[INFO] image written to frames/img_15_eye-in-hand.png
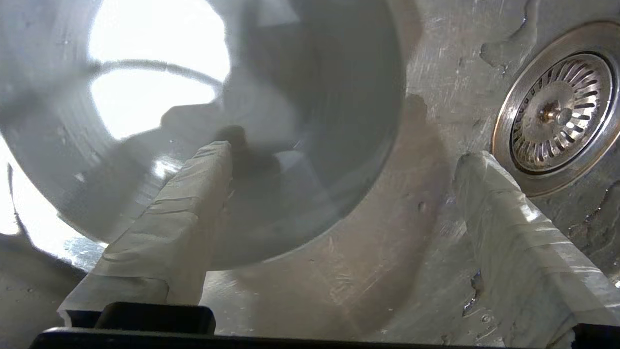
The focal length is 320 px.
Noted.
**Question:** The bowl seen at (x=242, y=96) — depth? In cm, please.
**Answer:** 14.2 centimeters

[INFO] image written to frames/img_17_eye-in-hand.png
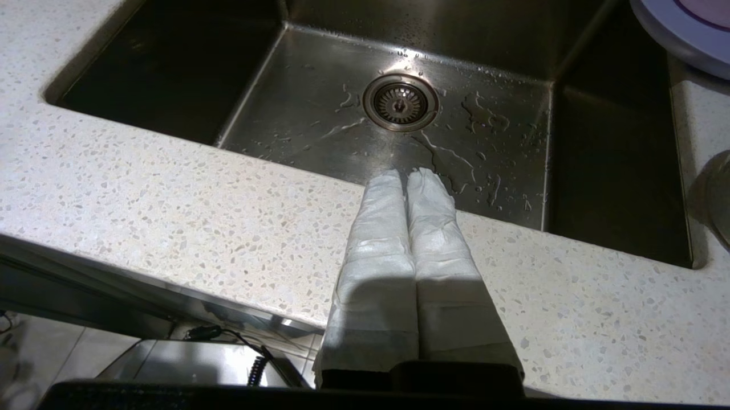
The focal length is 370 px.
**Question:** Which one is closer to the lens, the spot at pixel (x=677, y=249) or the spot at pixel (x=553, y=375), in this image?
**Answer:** the spot at pixel (x=553, y=375)

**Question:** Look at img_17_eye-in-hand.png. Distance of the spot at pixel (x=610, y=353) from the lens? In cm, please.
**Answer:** 20.7 centimeters

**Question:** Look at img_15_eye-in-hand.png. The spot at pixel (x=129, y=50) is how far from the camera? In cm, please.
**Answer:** 12.3 centimeters

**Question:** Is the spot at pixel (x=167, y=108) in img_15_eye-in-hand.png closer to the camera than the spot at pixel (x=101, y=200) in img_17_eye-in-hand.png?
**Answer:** yep

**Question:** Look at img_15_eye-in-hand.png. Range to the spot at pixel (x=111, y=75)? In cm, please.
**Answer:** 12.5 centimeters

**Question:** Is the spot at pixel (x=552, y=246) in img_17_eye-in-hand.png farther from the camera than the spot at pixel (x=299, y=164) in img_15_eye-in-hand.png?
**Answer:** yep

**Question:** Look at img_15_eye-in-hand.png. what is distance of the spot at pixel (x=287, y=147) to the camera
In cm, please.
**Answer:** 16.2 centimeters

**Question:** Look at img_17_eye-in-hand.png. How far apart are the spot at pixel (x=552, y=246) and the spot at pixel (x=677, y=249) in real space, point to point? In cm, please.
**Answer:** 10.7 centimeters

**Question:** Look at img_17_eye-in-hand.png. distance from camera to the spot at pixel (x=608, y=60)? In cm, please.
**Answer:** 45.7 centimeters

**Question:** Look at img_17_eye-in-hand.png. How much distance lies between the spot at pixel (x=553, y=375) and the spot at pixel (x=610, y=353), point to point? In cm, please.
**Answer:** 3.8 centimeters

